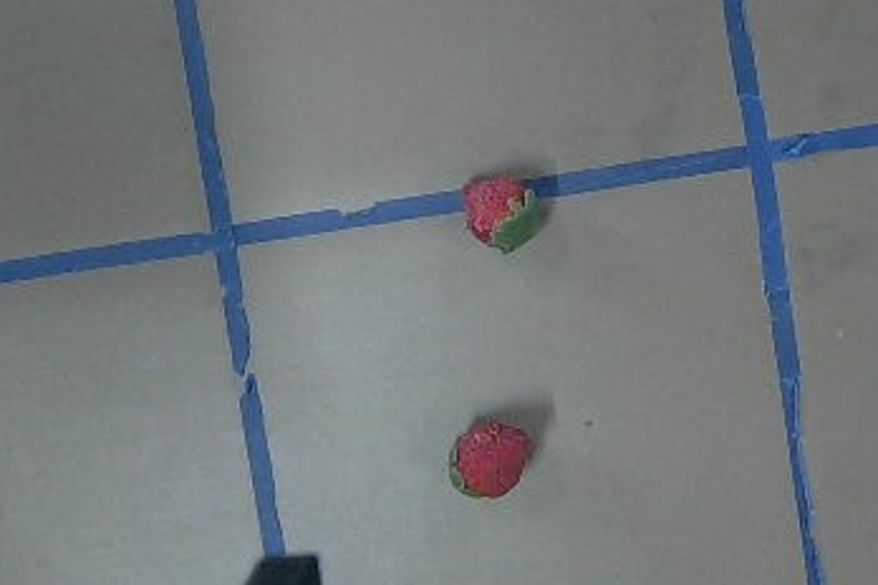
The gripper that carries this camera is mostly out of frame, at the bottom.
1. Along the line the hand is pointing, how far ahead of the fingertips does the strawberry near (498, 202) lie (mm)?
342 millimetres from the fingertips.
2. Give the horizontal offset in the image from the fingertips to the strawberry near (498, 202). Answer in mm.
52 millimetres left to line up with the strawberry near (498, 202).
